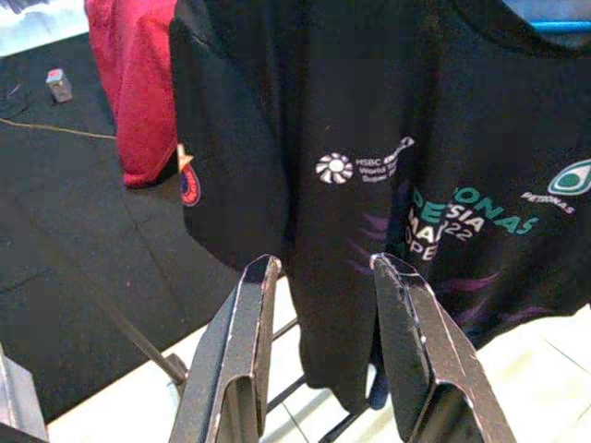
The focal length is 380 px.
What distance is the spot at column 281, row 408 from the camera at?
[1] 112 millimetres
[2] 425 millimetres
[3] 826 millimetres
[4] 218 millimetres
3
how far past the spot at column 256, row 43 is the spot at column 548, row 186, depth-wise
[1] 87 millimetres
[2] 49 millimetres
1
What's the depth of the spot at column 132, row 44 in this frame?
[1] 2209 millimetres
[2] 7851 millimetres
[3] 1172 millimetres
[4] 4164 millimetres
3
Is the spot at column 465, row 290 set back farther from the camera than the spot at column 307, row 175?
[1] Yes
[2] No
1
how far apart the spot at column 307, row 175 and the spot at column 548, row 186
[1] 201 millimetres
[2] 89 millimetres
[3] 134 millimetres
1
